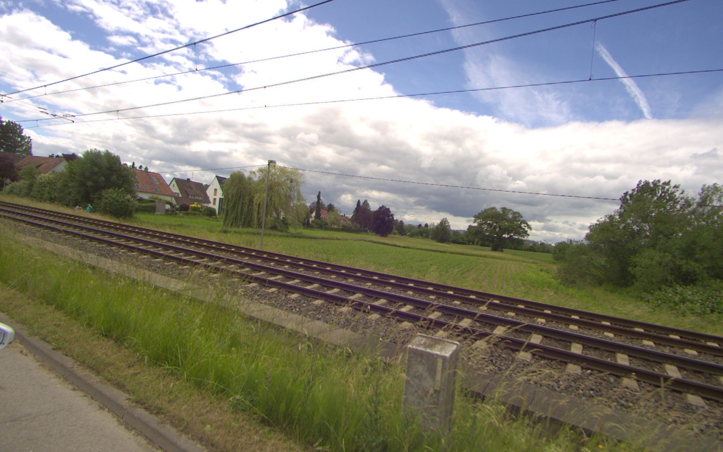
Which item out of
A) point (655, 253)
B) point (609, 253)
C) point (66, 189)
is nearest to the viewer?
point (655, 253)

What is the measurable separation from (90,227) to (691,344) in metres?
23.4

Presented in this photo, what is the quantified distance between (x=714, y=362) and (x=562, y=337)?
8.50ft

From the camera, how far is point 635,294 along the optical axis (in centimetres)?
2604

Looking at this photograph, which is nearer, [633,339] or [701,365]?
[701,365]

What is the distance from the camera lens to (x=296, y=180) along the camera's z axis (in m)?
70.5

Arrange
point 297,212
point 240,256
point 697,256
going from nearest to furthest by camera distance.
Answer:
1. point 240,256
2. point 697,256
3. point 297,212

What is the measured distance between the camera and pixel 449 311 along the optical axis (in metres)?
7.97

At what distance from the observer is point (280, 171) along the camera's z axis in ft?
220

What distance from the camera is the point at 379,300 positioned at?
8.70 m

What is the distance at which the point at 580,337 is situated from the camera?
6.73m

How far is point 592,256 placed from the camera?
3752cm

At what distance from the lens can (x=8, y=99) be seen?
2001 cm

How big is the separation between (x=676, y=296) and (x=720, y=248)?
141 inches

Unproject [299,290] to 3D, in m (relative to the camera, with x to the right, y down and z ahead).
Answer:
(-1.39, 1.15, 8.19)

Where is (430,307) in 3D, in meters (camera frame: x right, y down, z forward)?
(1.49, 1.50, 8.16)

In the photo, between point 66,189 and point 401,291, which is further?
point 66,189

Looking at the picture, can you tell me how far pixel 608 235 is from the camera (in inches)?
1239

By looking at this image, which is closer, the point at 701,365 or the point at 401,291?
the point at 701,365

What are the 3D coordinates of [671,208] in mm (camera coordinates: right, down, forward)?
(23609, -2052, 28402)

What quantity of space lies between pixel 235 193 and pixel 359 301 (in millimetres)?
63768

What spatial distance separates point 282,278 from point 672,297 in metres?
25.2

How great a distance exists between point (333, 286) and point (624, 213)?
112 feet
